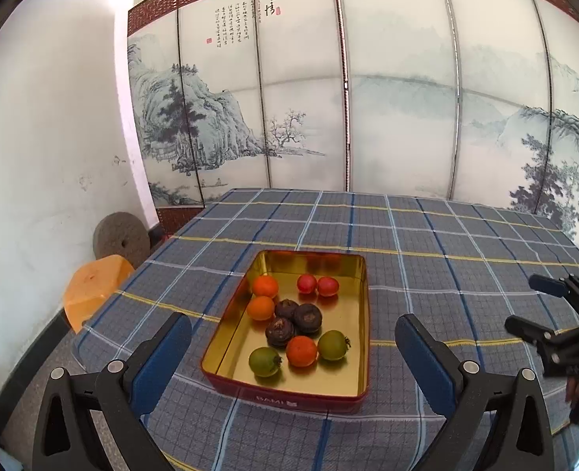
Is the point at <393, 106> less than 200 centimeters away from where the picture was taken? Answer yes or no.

yes

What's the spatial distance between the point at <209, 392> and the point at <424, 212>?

The point at <424, 212> lies at a distance from the point at <209, 392> of about 65.9 centimeters.

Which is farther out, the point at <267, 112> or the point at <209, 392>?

Comparing the point at <209, 392> and the point at <267, 112>, the more distant object is the point at <267, 112>.

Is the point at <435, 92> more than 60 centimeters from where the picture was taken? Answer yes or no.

yes

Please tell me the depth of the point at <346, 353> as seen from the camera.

The point at <346, 353> lies at roughly 27.5 centimeters from the camera.

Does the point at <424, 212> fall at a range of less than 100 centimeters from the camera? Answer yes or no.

yes

